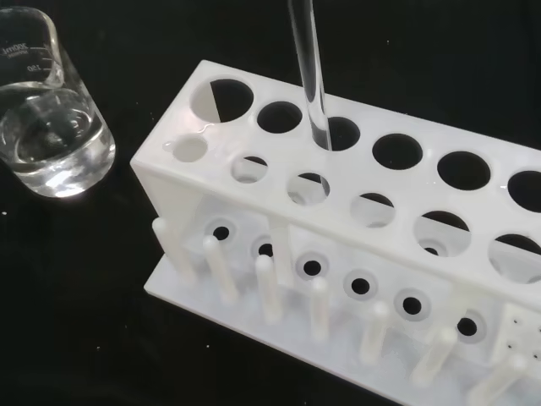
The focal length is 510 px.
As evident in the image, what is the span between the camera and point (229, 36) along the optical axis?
15.83 inches

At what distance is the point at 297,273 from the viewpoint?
0.29m

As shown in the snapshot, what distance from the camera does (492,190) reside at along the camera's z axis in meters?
0.21

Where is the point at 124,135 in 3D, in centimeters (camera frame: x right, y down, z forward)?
(-10.3, -4.7, 35.9)

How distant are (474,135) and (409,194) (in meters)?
0.04

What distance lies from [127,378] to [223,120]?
178mm

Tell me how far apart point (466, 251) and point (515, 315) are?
8.3cm

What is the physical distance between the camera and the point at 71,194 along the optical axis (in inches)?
13.11

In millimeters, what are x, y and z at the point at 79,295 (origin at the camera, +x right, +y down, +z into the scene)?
(-111, 53, 299)

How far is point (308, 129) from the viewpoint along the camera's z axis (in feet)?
0.77

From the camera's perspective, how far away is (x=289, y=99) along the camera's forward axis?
246 mm

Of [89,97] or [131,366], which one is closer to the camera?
[131,366]

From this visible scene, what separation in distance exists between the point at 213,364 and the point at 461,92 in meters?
0.24

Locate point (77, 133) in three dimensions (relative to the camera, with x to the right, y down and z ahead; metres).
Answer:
(-0.116, -0.042, 0.309)

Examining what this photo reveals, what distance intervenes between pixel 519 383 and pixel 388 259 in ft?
0.34

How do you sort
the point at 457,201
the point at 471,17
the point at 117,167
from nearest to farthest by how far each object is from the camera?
the point at 457,201 → the point at 117,167 → the point at 471,17

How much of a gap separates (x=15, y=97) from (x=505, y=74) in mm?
307

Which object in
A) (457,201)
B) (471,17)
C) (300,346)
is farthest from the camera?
(471,17)

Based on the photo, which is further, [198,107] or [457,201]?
[198,107]

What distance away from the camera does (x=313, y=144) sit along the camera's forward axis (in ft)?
0.76

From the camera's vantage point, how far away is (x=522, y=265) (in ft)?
0.92

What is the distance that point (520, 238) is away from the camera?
0.29 metres
